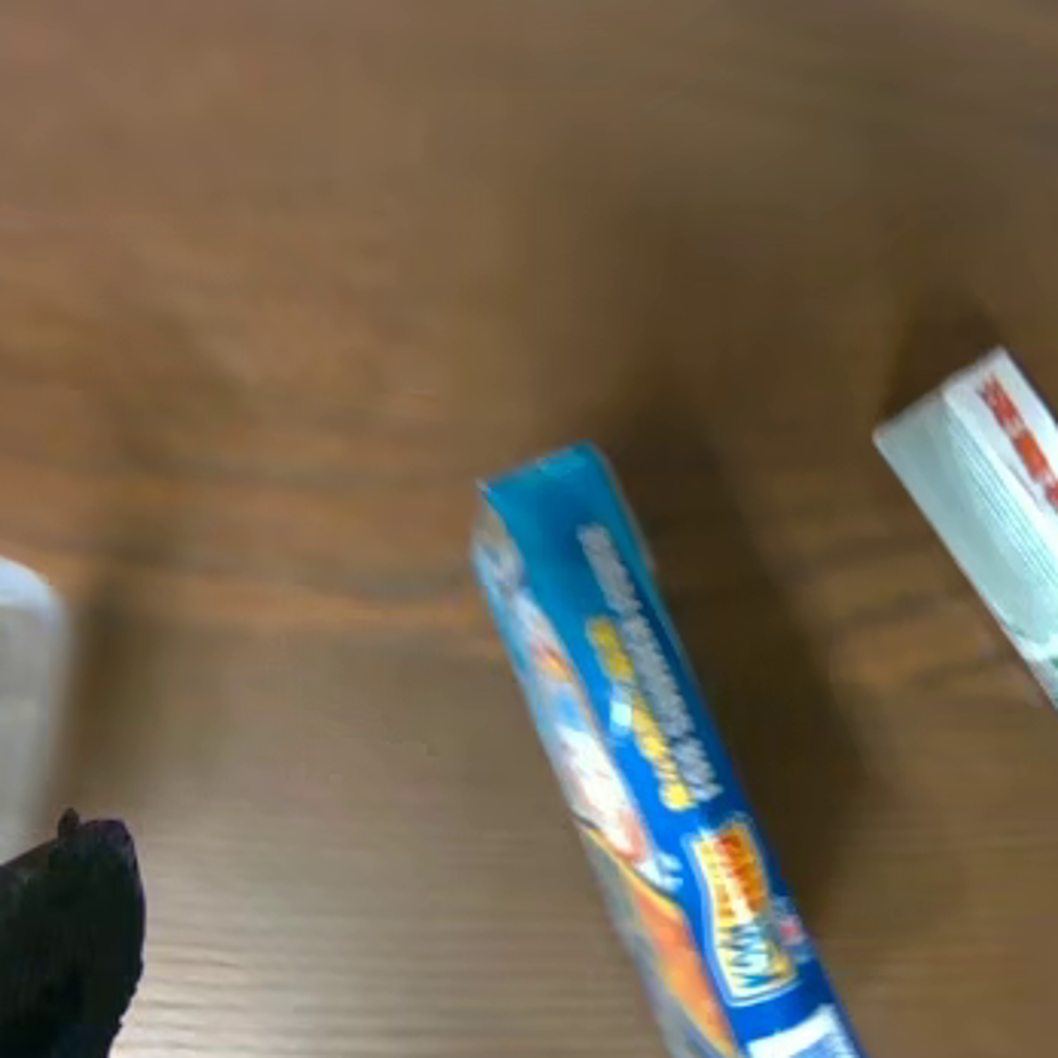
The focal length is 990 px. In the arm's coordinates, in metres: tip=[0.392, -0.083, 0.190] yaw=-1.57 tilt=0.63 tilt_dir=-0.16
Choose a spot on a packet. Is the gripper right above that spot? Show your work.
Packet: at (699, 900)
Going straight down, the gripper lands at: (549, 791)
Offset right in the image ≈ 0.025 m
Offset up in the image ≈ -0.015 m
Image right, in the arm's axes = (cos(yaw), sin(yaw)) = (cos(-1.57), sin(-1.57)) = (0.001, -1.000)
Image up, in the arm's axes = (-sin(yaw), cos(yaw)) = (1.000, 0.001)
Move = offset right × image right + offset up × image up = 0.025 × (0.001, -1.000) + (-0.015) × (1.000, 0.001) = (-0.015, -0.025) m
New position = tip + move = (0.392, -0.083) + (-0.015, -0.025) = (0.377, -0.108) m
Length of the move = √((-0.015)² + (-0.025)²) = 0.029 m
Lined up (within 0.02 m)? 0.029 ≥ 0.02, so no
